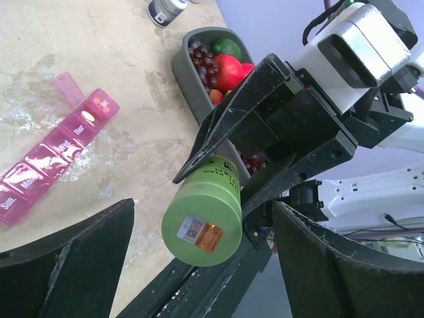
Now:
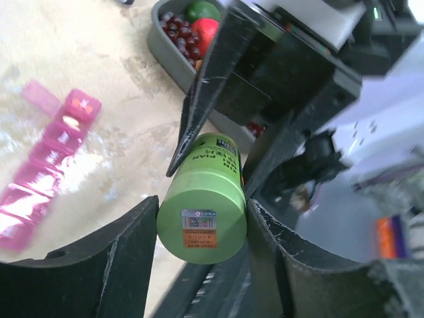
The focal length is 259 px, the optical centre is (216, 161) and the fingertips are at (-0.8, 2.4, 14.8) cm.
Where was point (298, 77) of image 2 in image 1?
[307, 128]
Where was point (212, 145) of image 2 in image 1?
[221, 165]
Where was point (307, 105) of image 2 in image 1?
[309, 153]
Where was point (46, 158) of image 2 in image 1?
[57, 144]
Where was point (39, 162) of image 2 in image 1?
[50, 146]
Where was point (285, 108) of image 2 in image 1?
[289, 151]
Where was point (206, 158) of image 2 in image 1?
[215, 173]
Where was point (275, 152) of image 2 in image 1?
[273, 185]
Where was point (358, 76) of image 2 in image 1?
[354, 140]
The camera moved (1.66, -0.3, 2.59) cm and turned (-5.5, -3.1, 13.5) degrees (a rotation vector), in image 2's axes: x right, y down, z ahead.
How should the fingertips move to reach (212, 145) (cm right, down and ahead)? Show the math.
In image 1: (221, 165)
Lens distortion: small
Without the rotation = (221, 165) rotated by (5.5, 3.1, -13.5) degrees = (233, 137)
Disparity in x = 233 - 212 = 21 px
Pixels from centre = 233 - 216 = 17 px
Depth = (focal length × move right - pixels from centre × move ahead) / disparity = (259 × 1.66 - 17 × 2.59) / 21 = (429.94 - 44.03) / 21 = 385.91 / 21 = 18.4 cm
Right of the camera = (x - centre x) × depth / focal length = (212 - 216) × 18.4 / 259 = -0.3 cm
Down from the camera = (y - centre y) × depth / focal length = (145 - 161) × 18.4 / 259 = -1.1 cm
Offset = (right, down, depth) - fingertips = (-0.3, -1.1, 18.4) - (-0.8, 2.4, 14.8) = (0.5, -3.5, 3.6) cm
Would the fingertips close on that exact spot? no
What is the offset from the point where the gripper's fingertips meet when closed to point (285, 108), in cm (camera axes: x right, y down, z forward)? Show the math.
In image 1: (289, 151)
Lens distortion: small, but there's too little parallax to triangulate reliably
Depth by eye ≈ 19.8 cm
Right of the camera = (x - centre x) × depth / focal length = (285 - 216) × 19.8 / 259 = 5.3 cm
Down from the camera = (y - centre y) × depth / focal length = (108 - 161) × 19.8 / 259 = -4.1 cm
Offset = (right, down, depth) - fingertips = (5.3, -4.1, 19.8) - (-0.8, 2.4, 14.8) = (6.1, -6.5, 5.0) cm
Would the fingertips close on that exact spot? no
